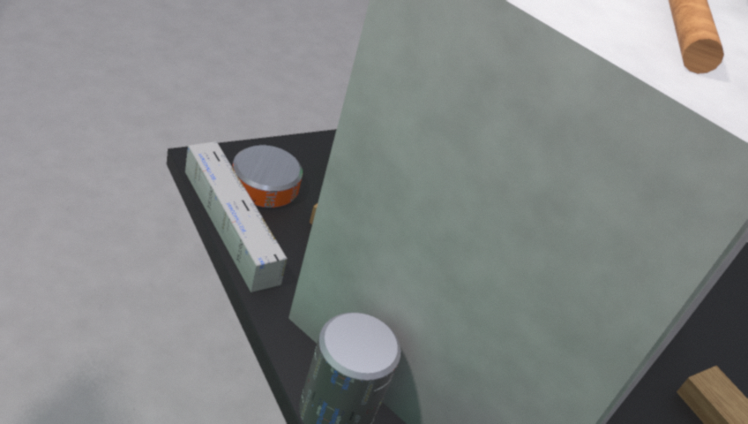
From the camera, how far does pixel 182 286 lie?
1787 mm

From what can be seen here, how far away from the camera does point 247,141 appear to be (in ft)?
3.435

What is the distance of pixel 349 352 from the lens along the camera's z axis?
2.258ft

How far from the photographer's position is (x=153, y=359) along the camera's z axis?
162.7cm

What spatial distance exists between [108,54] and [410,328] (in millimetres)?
1940

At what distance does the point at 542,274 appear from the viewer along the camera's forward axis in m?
0.596

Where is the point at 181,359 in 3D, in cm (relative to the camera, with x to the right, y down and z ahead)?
(-40.0, 30.5, 164.5)

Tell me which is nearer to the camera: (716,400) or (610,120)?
(610,120)

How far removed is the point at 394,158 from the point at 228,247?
0.312 meters

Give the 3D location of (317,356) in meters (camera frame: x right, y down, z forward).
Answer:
(-0.049, 0.127, 0.696)

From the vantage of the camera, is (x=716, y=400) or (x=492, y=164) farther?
(x=716, y=400)

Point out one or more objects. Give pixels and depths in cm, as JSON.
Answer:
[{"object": "box", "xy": [235, 216], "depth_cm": 87.5}]

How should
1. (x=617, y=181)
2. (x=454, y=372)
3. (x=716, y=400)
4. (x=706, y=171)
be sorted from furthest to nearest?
(x=716, y=400) → (x=454, y=372) → (x=617, y=181) → (x=706, y=171)

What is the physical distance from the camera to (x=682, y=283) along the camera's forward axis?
1.714 ft

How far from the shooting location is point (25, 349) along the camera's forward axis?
1575mm

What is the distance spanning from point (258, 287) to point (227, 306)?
3.114 feet

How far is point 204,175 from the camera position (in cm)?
91.7

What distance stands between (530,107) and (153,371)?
126.1 centimetres
